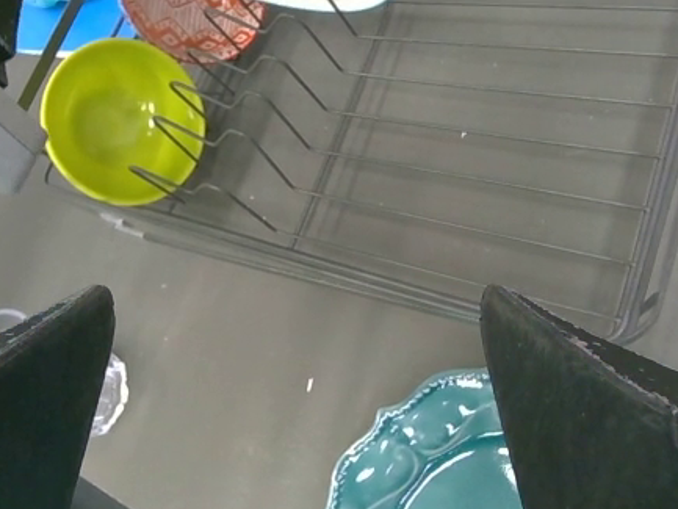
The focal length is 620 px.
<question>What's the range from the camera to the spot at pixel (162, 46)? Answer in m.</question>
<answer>0.428 meters</answer>
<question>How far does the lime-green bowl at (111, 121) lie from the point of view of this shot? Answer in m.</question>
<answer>0.417 meters</answer>
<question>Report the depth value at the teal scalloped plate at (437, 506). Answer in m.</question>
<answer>0.325 meters</answer>
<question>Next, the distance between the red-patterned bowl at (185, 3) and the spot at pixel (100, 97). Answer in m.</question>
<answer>0.098 meters</answer>
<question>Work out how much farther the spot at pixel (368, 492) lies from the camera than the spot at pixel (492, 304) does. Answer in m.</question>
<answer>0.185 meters</answer>
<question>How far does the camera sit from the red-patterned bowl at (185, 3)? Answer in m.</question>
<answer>0.438 meters</answer>
